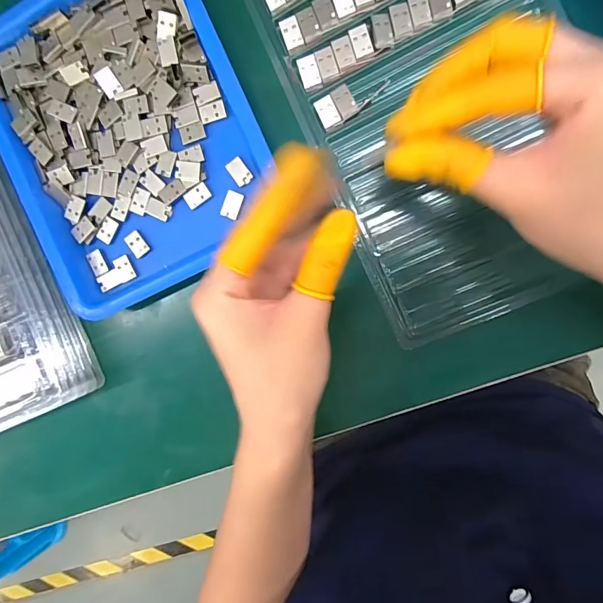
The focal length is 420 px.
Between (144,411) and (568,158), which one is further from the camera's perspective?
(144,411)

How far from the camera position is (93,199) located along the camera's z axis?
0.972ft

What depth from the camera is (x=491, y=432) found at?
0.354 meters

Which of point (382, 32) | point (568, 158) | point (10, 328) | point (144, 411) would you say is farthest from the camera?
point (144, 411)

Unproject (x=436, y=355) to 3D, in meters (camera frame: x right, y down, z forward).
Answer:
(0.090, 0.036, 0.280)

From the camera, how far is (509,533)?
0.244m

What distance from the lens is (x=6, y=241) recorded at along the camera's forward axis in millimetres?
283

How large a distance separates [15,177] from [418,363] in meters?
0.304

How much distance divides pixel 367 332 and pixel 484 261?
0.088 m

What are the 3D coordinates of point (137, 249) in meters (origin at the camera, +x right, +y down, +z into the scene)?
(-0.118, -0.038, 0.296)

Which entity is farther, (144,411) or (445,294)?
(144,411)

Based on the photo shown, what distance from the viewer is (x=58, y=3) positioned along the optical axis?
0.881ft

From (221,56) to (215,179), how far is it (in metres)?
0.076

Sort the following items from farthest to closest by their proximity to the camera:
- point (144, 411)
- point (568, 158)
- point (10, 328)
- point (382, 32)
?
point (144, 411)
point (10, 328)
point (382, 32)
point (568, 158)

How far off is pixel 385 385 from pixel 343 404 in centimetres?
3.1

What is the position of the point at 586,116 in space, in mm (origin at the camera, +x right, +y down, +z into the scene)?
(100, -65, 144)

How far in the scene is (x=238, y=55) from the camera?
0.281m

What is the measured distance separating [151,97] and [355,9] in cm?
14.4

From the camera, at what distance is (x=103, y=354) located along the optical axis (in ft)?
1.058

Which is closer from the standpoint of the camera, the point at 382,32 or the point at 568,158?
the point at 568,158

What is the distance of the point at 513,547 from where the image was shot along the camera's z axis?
23.3 cm

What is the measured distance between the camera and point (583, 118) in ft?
0.474

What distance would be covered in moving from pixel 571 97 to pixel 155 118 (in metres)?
0.241
